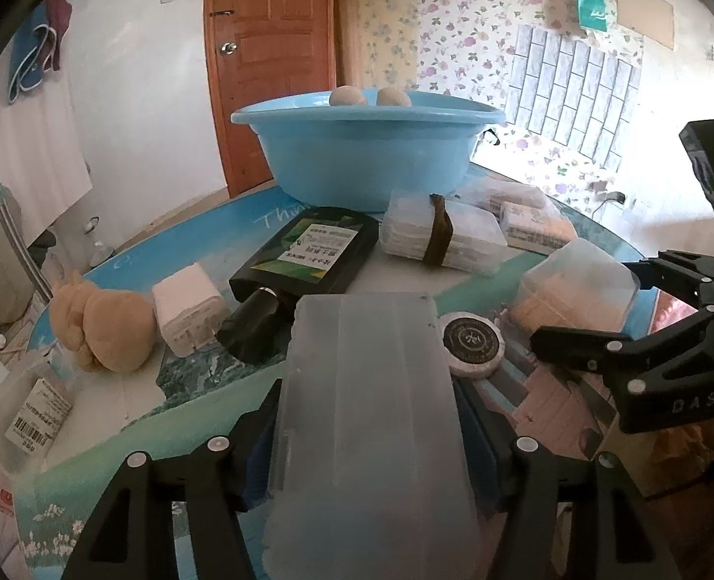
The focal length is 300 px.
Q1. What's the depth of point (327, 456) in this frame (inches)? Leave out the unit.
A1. 3.0

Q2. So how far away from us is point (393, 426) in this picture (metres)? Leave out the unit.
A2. 0.083

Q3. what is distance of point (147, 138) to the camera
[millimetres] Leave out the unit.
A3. 1028

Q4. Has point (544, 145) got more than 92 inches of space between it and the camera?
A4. no

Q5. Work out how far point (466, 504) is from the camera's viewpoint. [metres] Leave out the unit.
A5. 0.063

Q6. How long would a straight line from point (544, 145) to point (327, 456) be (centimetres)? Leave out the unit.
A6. 164.6

